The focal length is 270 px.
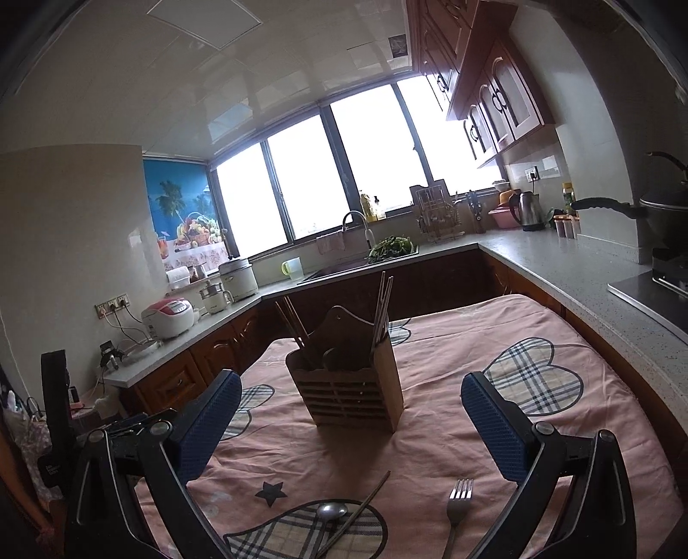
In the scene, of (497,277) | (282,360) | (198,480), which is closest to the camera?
(198,480)

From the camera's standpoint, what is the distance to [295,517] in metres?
0.231

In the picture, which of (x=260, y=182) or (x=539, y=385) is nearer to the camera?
(x=539, y=385)

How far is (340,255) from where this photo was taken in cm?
208.4

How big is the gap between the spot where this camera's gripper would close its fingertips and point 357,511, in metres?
0.229

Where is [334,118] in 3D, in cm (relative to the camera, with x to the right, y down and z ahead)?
(-13.3, -156.6, 197.9)

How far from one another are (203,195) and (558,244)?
9.217ft

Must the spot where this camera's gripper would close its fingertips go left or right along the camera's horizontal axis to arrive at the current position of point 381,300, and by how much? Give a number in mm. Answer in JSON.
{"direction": "right", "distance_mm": 41}

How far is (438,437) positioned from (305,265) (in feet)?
6.600

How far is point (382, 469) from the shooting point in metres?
0.283

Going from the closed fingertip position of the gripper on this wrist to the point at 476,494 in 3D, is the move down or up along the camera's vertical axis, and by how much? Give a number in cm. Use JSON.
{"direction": "down", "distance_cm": 17.2}

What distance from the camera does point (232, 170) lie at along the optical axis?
2.335 m

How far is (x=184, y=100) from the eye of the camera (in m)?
1.149

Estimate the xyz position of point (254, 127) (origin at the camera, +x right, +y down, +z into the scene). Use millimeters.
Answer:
(-908, -1592, 2040)

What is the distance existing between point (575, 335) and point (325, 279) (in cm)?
136.1

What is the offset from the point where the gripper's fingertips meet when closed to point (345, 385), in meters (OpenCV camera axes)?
(-0.007, 0.089, 0.224)

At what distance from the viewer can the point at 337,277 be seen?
1562 millimetres

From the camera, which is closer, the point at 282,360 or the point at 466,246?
the point at 282,360

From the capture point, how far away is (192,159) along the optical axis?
206.4 centimetres

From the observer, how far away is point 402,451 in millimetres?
303

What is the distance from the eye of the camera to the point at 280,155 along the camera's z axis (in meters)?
2.198

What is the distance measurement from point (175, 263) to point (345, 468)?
2131mm

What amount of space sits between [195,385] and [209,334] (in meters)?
0.290

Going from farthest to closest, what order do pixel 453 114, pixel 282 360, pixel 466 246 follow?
pixel 453 114
pixel 466 246
pixel 282 360

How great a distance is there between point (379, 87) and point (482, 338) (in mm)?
2301

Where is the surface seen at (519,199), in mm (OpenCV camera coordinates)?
(980, -553, 1228)
